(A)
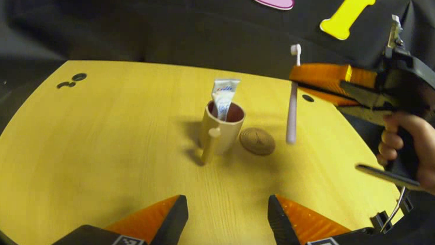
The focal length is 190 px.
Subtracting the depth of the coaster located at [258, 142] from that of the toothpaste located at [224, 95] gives -116 millimetres.
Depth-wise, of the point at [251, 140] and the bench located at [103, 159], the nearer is the bench located at [103, 159].
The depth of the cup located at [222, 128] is 325 millimetres.
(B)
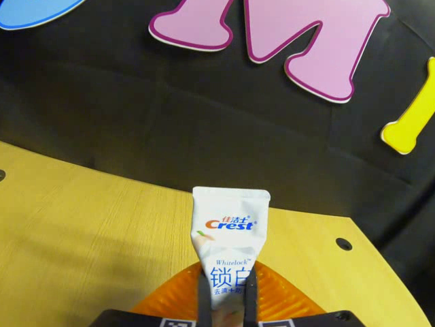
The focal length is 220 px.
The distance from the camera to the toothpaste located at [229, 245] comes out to 121 millimetres.
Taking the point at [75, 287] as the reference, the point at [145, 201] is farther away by 205 millimetres.
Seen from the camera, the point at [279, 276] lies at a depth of 112 millimetres.
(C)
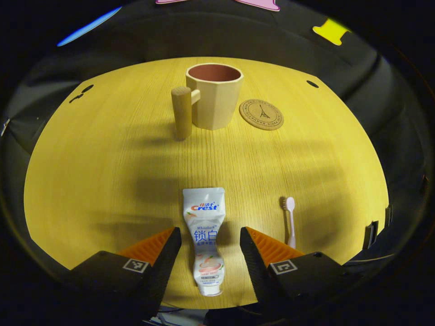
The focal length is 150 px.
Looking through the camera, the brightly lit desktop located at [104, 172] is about 175 millimetres away.
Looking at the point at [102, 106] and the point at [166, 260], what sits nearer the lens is the point at [166, 260].
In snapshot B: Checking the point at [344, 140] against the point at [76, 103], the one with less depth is the point at [76, 103].
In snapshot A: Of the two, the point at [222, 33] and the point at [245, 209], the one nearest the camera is the point at [245, 209].
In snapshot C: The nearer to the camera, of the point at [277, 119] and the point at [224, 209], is the point at [224, 209].
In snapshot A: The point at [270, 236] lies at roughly 263 millimetres from the camera.
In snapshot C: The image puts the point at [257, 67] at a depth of 377 millimetres.
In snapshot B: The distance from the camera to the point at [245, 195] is 132 millimetres.
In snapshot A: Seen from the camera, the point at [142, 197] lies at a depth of 275 millimetres.
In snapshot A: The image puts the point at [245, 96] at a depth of 584 millimetres.
